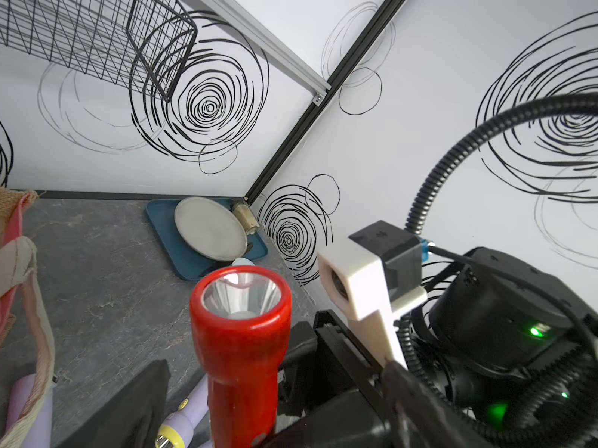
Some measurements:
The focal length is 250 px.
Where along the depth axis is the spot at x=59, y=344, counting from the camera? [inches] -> It's about 12.3in away.
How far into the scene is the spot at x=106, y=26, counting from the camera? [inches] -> Looks like 13.7in.
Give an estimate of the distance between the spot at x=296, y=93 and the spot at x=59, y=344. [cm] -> approx 70.2cm
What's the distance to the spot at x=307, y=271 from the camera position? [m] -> It's 0.831m away.
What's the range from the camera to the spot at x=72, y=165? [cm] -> 45.2cm, roughly.
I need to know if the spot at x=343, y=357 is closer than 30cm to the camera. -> yes
